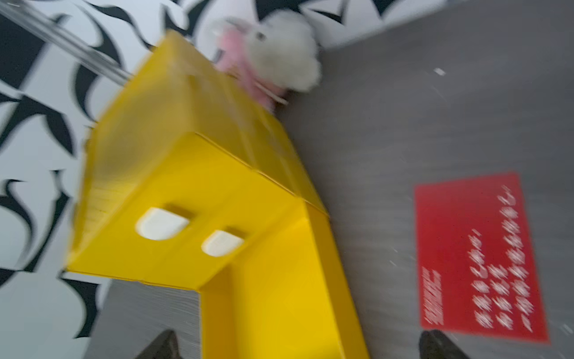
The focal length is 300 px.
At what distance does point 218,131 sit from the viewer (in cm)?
27.9

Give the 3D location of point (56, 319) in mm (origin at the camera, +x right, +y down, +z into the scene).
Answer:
(-508, 290, 708)

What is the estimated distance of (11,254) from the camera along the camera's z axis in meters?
0.66

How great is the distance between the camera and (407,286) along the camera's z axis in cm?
30.3

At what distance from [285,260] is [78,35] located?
27.75 inches

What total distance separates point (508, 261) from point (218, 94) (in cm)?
33.4

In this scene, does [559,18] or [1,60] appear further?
[1,60]

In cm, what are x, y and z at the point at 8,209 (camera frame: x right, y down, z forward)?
(-56.7, 5.6, 65.7)

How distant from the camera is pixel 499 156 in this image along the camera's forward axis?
11.40 inches

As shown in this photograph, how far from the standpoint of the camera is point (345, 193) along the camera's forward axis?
39.7cm

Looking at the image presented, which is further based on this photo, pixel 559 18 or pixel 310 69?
pixel 310 69

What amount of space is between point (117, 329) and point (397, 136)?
646mm

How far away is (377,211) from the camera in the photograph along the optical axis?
356mm

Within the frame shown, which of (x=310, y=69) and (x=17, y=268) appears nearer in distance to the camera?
(x=310, y=69)

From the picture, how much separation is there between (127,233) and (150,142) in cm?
8.6

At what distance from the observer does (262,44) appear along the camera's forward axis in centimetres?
47.4

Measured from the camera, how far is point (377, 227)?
0.35m

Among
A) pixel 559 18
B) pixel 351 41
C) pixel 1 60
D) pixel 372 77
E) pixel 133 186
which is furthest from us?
pixel 1 60

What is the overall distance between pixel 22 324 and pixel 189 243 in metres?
0.59

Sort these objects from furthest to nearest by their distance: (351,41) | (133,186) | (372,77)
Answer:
(351,41), (372,77), (133,186)

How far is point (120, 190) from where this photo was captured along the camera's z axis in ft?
0.93

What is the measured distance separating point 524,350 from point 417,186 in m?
0.17

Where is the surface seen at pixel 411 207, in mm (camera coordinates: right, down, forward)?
(143, 30, 330)
